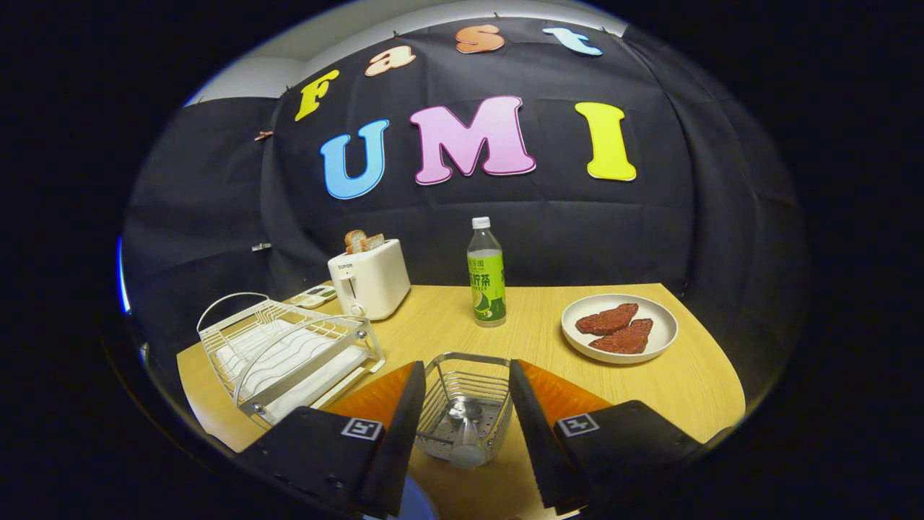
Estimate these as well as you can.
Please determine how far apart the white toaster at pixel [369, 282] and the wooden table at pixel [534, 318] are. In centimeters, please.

33.6

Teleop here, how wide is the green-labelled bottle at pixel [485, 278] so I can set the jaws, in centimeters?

5.8

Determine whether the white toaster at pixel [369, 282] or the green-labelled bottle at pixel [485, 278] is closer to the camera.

green-labelled bottle

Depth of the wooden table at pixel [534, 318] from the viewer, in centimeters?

42.7

